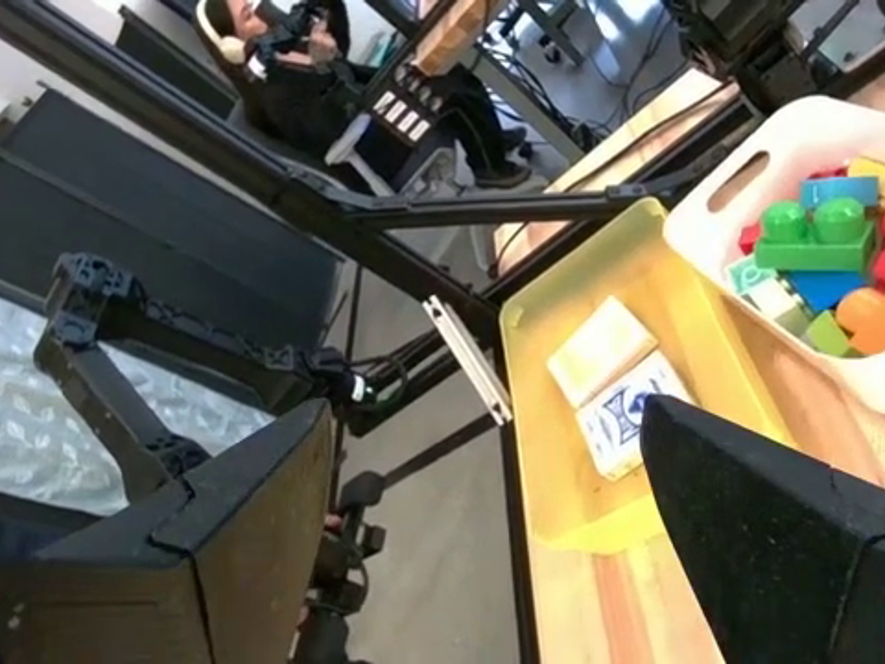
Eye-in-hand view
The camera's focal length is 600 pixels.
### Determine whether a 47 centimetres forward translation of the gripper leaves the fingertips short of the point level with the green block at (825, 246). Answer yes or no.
no

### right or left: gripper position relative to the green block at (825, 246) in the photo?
left

